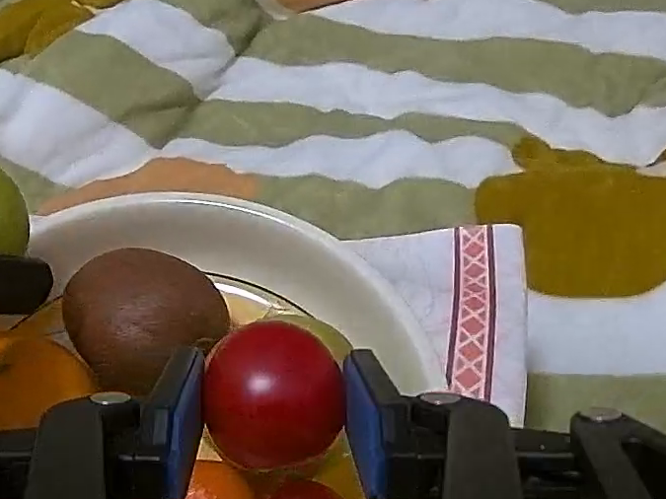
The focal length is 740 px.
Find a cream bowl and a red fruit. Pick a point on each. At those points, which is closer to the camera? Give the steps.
Cream bowl: pixel (338, 266), depth ≈ 26.3 cm
Red fruit: pixel (274, 394), depth ≈ 12.8 cm
Depths: 12.8 < 26.3
Answer: red fruit
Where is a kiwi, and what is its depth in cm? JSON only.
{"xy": [146, 311], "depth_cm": 24.1}
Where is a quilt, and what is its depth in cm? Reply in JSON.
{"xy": [259, 30], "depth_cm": 73.0}
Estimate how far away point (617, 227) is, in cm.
41.3
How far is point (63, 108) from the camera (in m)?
0.595
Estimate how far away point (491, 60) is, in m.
0.665
